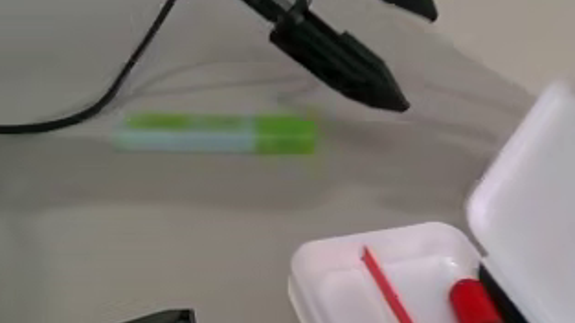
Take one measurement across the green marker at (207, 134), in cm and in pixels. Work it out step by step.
Physical size ≈ 10.2 cm
Opposite edges: (116, 134), (316, 134)
Size in pixels = 316 − 116 = 200 px
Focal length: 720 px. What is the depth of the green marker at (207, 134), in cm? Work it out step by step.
Depth = focal length × physical size ÷ size in pixels = 720 × 10.2 ÷ 200 = 36.7 cm
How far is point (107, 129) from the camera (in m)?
0.378
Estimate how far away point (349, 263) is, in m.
0.309
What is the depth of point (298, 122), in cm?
39.1
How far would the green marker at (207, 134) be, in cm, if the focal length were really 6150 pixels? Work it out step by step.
Depth = focal length × physical size ÷ size in pixels = 6150 × 10.2 ÷ 200 = 313.6 cm
